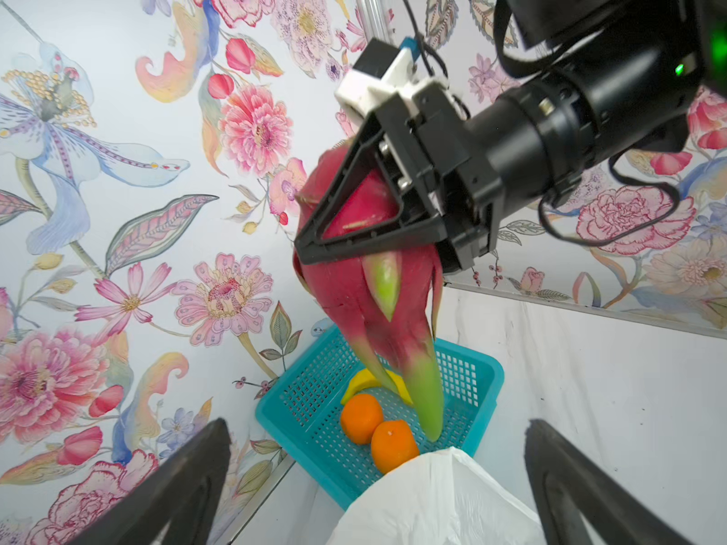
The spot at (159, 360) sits 44.9 cm from the camera.
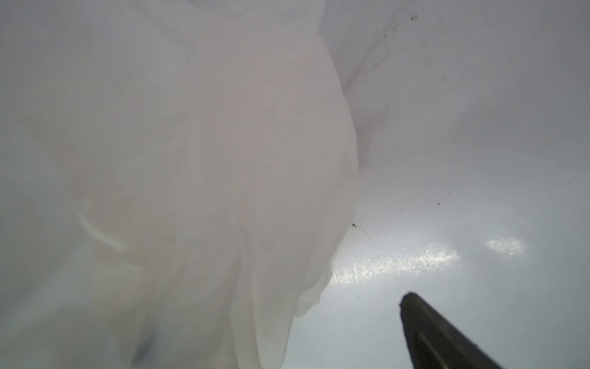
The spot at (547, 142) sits 14.1 cm from the camera.
